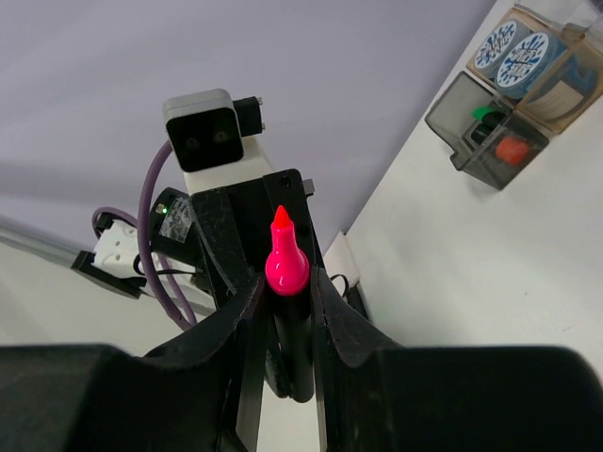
Input: Which one is less deep in the scene, the spot at column 545, row 292 or the spot at column 99, row 243?
(A) the spot at column 545, row 292
(B) the spot at column 99, row 243
Output: A
Input: Next, the distance between the spot at column 545, row 292 and the spot at column 164, row 56.
(A) 1122 millimeters
(B) 3344 millimeters
(C) 1937 millimeters
(D) 650 millimeters
Output: D
Input: Tell me how far into the scene the spot at column 164, row 56 sits, measured from the camera.
(A) 632 millimeters
(B) 1055 millimeters
Output: A
Input: Who's closer to the camera, the spot at column 251, row 129 or the spot at column 310, row 143?
(A) the spot at column 310, row 143
(B) the spot at column 251, row 129
Output: B
Input: How distant is the spot at column 584, row 326 from the spot at column 99, row 243?
(A) 816 millimeters
(B) 515 millimeters
(C) 1293 millimeters
Output: B
